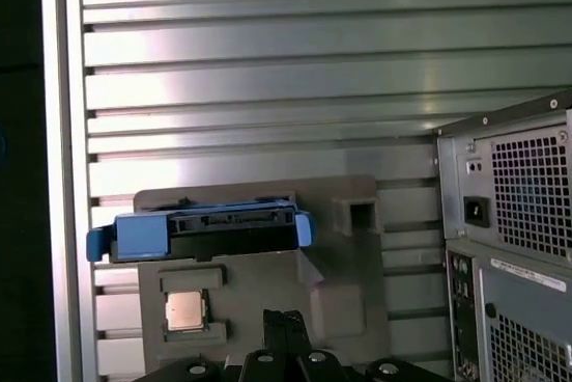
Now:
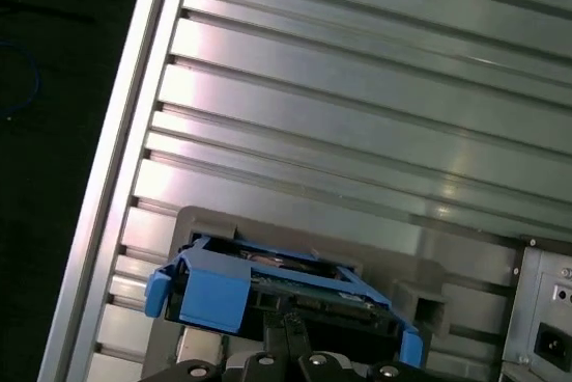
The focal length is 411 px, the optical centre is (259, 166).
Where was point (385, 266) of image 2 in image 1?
[324, 190]
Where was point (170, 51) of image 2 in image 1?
[85, 64]
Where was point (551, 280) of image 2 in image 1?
[463, 159]
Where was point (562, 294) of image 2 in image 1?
[472, 166]
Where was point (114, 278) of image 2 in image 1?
[96, 272]
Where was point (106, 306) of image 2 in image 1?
[96, 298]
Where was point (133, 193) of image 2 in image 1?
[90, 195]
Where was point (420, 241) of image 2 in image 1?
[347, 161]
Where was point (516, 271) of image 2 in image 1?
[436, 161]
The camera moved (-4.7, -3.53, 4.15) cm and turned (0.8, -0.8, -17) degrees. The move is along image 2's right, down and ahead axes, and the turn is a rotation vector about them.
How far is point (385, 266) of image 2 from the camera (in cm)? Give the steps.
In image 1: (324, 190)
Lens distortion: small
Corrected for the turn = (324, 190) rotated by (-0.8, 0.8, 17) degrees = (319, 215)
Disparity in x = 319 - 385 = -66 px
Pixels from centre = 319 - 259 = 60 px
Depth = (focal length * move right - pixels from centre * move ahead) / disparity = (411 * (-4.7) - 60 * 4.15) / (-66) = (-1931.7 - 249) / (-66) = -2180.7 / (-66) = 33.0 cm
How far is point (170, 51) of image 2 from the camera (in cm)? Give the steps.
In image 1: (85, 64)
Lens distortion: small
Corrected for the turn = (85, 64) rotated by (-0.8, 0.8, 17) degrees = (128, 25)
Disparity in x = 128 - 170 = -42 px
Pixels from centre = 128 - 259 = -131 px
Depth = (focal length * move right - pixels from centre * move ahead) / disparity = (411 * (-4.7) - (-131) * 4.15) / (-42) = (-1931.7 - (-543.65)) / (-42) = -1388.05 / (-42) = 33.0 cm
